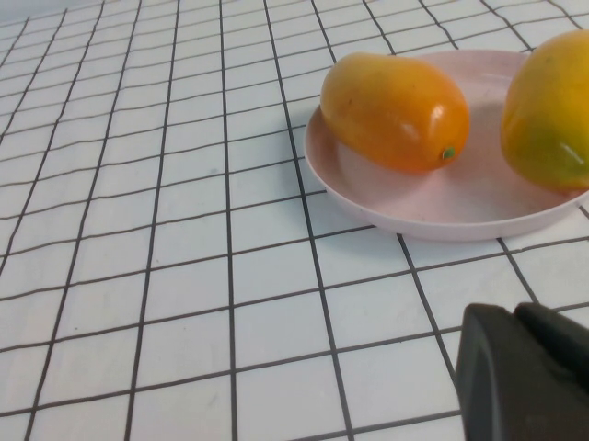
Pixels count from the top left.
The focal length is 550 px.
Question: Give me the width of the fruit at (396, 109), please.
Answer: approx. 6.4 centimeters

